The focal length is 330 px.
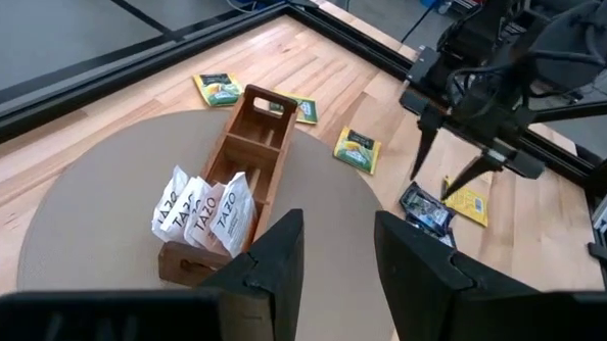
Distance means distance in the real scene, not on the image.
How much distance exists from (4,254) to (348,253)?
1.051 feet

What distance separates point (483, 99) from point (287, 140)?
0.23m

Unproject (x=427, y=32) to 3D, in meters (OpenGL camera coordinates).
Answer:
(1.260, 1.405, -3.314)

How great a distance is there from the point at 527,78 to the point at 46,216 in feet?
1.60

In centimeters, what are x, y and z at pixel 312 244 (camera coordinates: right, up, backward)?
(1.0, -8.4, -37.4)

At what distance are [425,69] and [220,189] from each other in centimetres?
57.5

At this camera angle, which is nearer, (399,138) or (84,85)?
(84,85)

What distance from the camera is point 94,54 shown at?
1.69m

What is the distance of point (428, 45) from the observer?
309.6 centimetres

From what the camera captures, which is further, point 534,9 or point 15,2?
point 15,2

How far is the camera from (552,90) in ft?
1.02

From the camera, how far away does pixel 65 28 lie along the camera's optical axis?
5.756 feet

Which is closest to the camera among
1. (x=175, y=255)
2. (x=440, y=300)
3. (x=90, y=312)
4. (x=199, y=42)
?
(x=90, y=312)

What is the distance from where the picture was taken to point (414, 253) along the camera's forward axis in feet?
0.24

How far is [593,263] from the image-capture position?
0.50 meters

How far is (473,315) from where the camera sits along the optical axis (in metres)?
0.05

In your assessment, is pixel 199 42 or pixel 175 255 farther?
pixel 199 42

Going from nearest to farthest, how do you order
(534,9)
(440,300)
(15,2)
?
(440,300)
(534,9)
(15,2)

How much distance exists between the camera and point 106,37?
180.6 centimetres

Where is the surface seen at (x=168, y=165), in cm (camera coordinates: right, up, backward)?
(-15.6, 0.5, -38.4)

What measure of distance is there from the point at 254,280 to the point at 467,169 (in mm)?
398

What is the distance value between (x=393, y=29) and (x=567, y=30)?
3.11 metres

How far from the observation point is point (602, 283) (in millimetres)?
481
